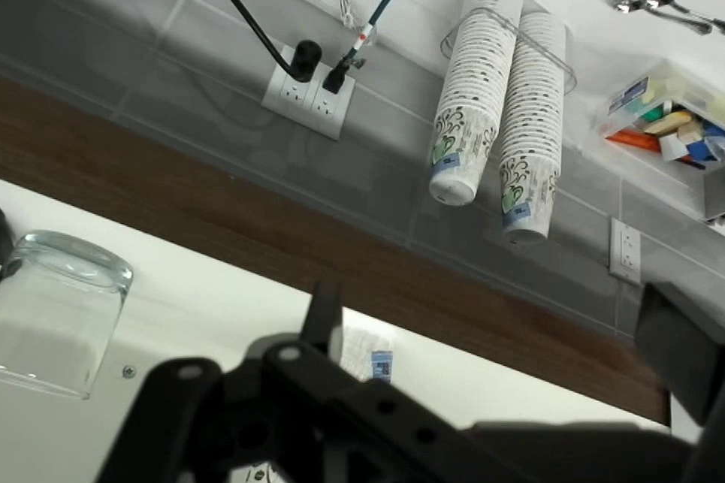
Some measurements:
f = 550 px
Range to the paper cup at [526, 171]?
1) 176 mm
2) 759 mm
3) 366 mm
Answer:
2
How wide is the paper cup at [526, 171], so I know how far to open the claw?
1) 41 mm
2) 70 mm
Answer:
2
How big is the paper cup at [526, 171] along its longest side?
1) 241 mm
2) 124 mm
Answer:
2
